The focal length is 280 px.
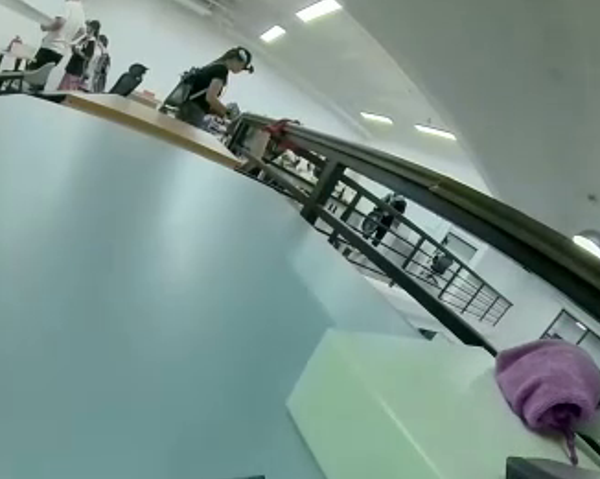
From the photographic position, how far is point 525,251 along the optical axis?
368 millimetres

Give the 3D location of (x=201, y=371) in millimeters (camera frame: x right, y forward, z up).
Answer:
(-63, 159, -74)

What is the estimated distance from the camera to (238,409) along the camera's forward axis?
0.142 meters

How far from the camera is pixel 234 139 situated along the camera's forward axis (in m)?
2.221

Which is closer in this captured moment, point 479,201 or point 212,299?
point 212,299

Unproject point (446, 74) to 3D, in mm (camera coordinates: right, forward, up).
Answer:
(1263, 2463, 1705)

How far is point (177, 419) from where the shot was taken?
0.121 meters

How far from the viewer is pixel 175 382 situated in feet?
0.466

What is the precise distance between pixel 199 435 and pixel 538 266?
490 mm

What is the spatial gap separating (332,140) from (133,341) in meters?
0.938

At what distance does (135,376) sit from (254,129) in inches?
89.39

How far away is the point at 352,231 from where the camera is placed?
0.765m

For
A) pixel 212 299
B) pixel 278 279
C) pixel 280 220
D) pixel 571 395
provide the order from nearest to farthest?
pixel 571 395
pixel 212 299
pixel 278 279
pixel 280 220

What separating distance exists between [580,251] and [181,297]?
50.6cm

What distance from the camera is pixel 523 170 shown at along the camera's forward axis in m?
3.253

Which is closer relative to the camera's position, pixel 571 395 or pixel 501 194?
pixel 571 395

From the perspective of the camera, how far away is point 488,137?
2977 mm

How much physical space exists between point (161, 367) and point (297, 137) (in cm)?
121.4

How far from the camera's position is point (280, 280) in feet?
1.120

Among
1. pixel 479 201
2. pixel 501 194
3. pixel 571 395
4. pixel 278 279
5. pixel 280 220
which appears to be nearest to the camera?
pixel 571 395

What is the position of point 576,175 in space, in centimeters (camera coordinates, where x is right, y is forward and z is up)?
(357.1, 273.0, 121.0)

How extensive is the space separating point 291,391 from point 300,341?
0.068 meters

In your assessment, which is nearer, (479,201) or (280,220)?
(479,201)
